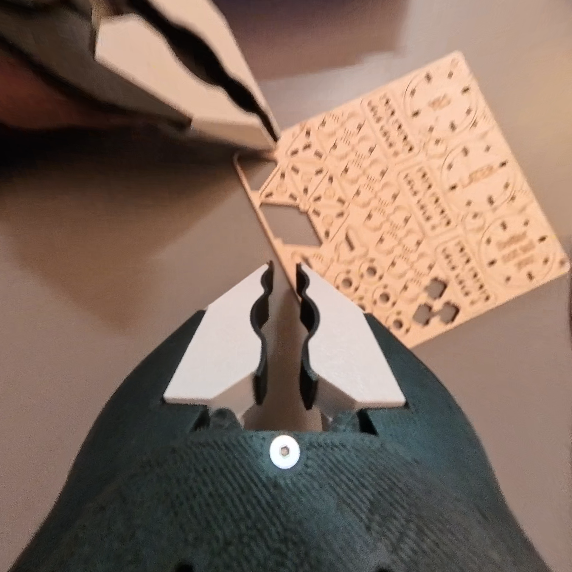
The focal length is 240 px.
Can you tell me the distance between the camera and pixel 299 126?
177 mm

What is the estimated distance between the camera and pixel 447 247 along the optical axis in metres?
0.175

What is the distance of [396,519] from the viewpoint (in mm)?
41

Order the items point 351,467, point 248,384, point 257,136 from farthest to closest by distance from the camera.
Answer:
point 257,136 > point 248,384 > point 351,467

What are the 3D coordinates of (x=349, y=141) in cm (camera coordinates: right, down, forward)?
(4.7, -10.6, 17.7)

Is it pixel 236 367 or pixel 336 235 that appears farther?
pixel 336 235

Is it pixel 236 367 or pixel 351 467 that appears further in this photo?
pixel 236 367

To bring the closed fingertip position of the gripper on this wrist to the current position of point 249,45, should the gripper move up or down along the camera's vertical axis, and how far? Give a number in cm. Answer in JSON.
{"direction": "up", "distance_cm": 16.6}

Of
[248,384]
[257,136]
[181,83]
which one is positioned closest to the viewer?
[248,384]

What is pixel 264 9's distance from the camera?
0.181 m

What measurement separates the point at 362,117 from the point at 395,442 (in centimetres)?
20.5

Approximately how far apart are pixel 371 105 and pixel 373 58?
37mm

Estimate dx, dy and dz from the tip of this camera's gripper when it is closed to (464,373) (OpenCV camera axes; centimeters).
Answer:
(12.8, 7.7, 2.0)

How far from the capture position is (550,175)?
17.8 cm

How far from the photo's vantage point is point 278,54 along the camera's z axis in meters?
0.180

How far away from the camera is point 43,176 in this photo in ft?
0.572

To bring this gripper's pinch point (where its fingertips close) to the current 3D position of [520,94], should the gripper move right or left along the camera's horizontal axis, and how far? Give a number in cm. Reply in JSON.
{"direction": "right", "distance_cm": 17.6}

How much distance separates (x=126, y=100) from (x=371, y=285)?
0.168 m

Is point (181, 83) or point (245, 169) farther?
point (245, 169)

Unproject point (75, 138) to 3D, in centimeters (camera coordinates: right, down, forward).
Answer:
(-15.4, -10.8, 17.6)

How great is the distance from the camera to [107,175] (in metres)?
0.175

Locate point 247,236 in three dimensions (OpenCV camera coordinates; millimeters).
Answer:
(-28, -36, 175)

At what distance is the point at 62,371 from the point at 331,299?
19.7 cm

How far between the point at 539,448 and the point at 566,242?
0.491 ft

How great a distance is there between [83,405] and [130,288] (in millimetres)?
88

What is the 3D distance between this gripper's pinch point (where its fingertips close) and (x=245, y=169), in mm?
80

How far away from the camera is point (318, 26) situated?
0.595 feet
